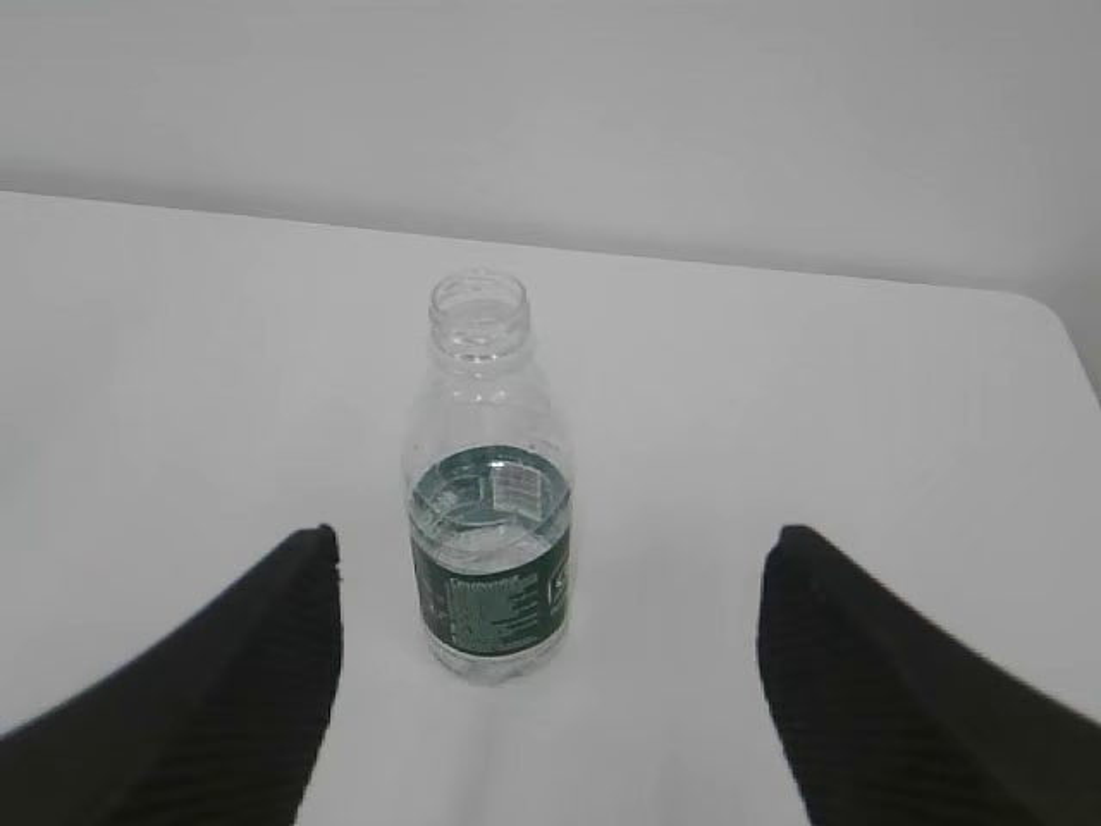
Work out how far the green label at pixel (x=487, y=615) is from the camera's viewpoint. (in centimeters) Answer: It's 30.3cm away.
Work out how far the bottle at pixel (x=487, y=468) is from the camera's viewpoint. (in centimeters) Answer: It's 26.9cm away.
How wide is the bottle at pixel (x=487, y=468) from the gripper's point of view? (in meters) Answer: Close to 0.056m.
